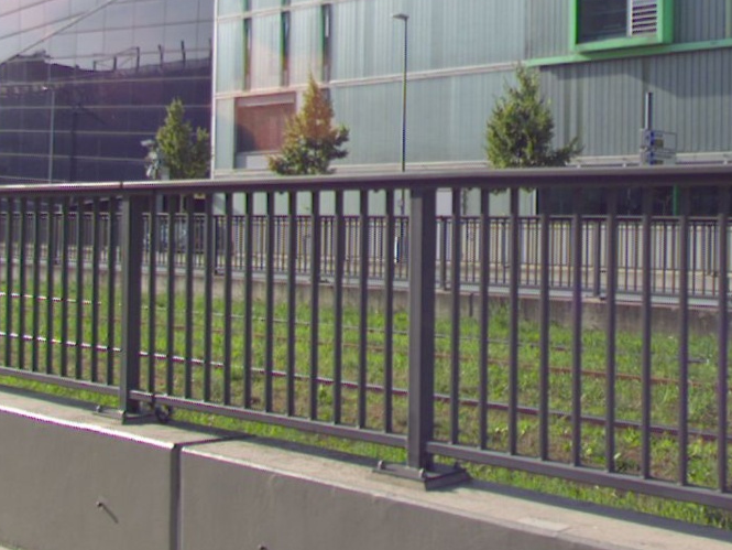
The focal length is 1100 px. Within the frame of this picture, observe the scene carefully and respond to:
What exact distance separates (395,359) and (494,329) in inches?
127

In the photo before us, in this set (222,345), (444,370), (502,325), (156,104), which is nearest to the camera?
(444,370)

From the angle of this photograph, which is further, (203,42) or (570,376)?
(203,42)

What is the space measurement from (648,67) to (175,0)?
27.4 meters

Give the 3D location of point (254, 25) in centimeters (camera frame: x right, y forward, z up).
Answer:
(-516, 5096, 1130)

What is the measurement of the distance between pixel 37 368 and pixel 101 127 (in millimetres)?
51683

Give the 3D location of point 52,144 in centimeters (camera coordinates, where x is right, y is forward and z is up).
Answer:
(-1762, 6234, 714)

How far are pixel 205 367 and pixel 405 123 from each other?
35.7 meters

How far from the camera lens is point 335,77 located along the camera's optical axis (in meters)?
47.5

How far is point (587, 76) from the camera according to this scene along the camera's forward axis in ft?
127

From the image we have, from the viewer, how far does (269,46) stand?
50109 mm

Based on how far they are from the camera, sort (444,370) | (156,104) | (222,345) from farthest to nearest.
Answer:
(156,104) > (222,345) > (444,370)

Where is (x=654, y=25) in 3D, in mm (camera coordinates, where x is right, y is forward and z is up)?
(9668, 35919, 8096)

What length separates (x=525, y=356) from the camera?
36.7 ft

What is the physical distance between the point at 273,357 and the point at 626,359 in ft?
11.2

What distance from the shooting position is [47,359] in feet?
34.2

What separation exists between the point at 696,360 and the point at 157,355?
531 centimetres

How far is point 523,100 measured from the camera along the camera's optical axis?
1359 inches

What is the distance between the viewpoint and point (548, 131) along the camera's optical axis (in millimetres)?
34769

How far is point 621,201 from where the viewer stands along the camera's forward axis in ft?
10.3

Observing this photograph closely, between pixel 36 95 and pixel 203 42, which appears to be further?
pixel 36 95

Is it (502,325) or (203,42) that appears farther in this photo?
(203,42)

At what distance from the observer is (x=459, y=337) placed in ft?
42.4
